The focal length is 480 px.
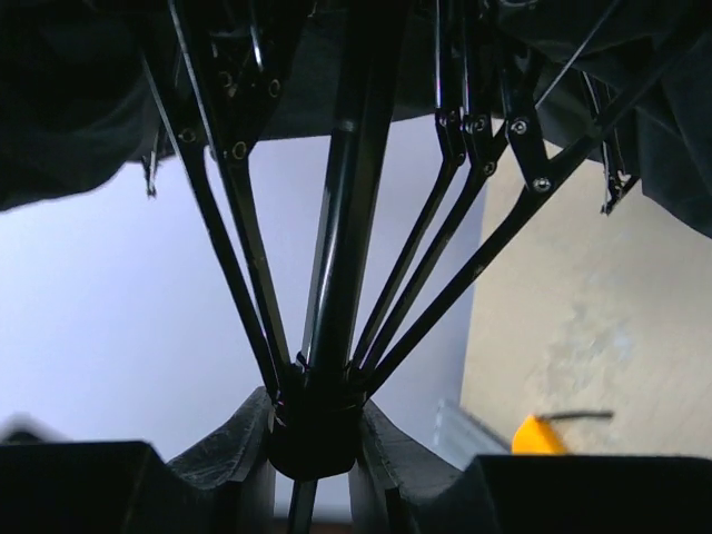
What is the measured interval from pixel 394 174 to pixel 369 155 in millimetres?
518

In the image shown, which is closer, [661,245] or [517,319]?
[661,245]

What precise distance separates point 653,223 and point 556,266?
111mm

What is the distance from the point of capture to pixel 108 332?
53.5cm

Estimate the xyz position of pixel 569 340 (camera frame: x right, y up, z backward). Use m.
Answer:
(0.204, -0.071, -0.477)

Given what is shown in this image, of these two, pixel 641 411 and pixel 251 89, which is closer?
pixel 251 89

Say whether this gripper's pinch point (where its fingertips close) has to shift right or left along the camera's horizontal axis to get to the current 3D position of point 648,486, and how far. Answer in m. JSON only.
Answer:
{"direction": "right", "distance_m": 0.032}

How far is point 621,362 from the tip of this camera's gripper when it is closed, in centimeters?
36.3

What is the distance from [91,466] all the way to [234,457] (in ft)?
0.179

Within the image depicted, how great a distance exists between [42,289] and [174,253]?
148 mm

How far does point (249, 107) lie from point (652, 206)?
1.307ft

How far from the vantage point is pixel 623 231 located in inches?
16.77

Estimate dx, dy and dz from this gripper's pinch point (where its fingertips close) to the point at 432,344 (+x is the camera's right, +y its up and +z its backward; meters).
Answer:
(0.115, -0.067, -0.518)

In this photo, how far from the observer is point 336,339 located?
0.114 meters

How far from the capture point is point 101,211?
1.695ft

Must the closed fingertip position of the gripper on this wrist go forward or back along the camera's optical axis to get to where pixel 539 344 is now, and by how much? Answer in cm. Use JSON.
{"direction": "forward", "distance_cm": 37.3}

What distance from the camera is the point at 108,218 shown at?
519 mm

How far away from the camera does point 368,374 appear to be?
120mm

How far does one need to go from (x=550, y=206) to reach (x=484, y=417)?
10.43 inches

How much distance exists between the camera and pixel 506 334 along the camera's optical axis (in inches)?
22.47

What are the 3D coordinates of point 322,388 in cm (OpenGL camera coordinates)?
(-0.8, -2.9, -11.6)

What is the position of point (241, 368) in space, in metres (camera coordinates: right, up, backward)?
(-0.141, -0.125, -0.585)

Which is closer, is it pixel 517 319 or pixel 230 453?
pixel 230 453

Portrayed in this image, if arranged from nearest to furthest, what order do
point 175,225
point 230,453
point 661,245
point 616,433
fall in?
point 230,453, point 661,245, point 616,433, point 175,225

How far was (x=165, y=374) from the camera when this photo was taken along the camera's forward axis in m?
0.559

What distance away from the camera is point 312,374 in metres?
0.115

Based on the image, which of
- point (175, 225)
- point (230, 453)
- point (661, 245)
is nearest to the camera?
point (230, 453)
